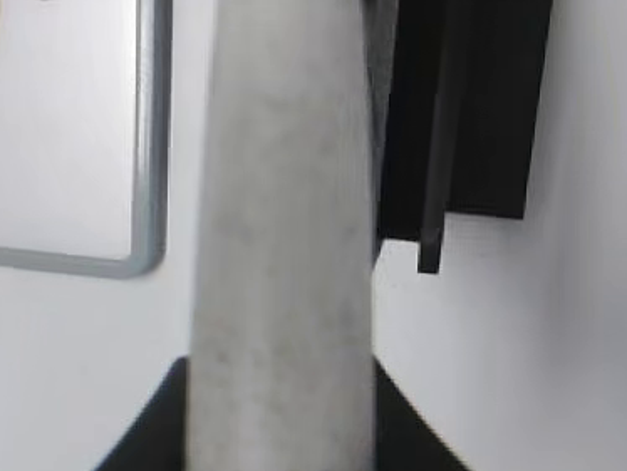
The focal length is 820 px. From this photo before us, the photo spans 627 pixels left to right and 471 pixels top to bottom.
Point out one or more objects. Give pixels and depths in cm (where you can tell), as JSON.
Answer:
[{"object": "pale speckled handle", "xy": [277, 213], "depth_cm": 8.3}, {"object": "black stand", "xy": [473, 46]}]

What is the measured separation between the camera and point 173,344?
323 millimetres

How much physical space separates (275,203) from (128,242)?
0.782 ft

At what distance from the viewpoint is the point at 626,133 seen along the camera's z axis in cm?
28.4

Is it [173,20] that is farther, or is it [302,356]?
[173,20]

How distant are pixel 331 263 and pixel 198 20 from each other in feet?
0.761

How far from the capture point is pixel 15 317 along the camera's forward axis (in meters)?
0.331

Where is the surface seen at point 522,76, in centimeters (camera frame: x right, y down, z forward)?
(7.0, -5.4, 28.2)

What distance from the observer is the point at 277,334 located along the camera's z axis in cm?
8.2

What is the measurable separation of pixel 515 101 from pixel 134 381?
7.12 inches

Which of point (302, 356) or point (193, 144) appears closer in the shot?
point (302, 356)

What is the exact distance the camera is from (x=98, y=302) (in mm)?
324

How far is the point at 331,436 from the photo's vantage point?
0.269 feet

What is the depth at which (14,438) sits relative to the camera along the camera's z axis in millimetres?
342

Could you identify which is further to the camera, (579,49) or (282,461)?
(579,49)

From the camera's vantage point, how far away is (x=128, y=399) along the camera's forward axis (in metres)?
0.331

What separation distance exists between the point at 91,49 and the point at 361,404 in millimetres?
244

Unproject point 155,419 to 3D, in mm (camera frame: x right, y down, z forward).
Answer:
(-19, 22, 96)
